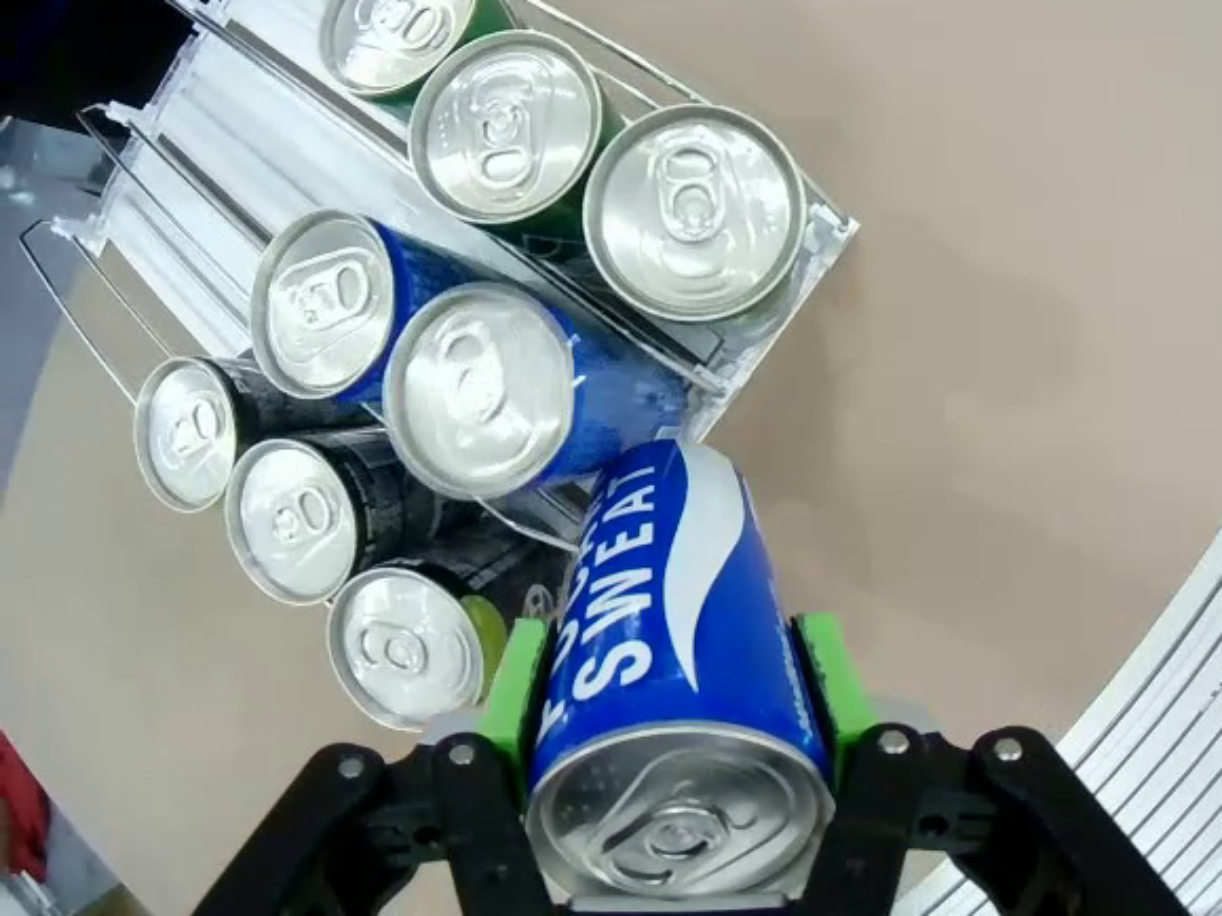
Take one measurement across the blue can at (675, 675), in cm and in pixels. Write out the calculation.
True size ~ 4.4 cm
Edge pixels: (547, 675), (803, 675)
Size in pixels = 803 - 547 = 256 px
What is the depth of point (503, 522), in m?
0.277
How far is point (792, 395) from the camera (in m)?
0.312
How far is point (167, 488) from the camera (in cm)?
22.0
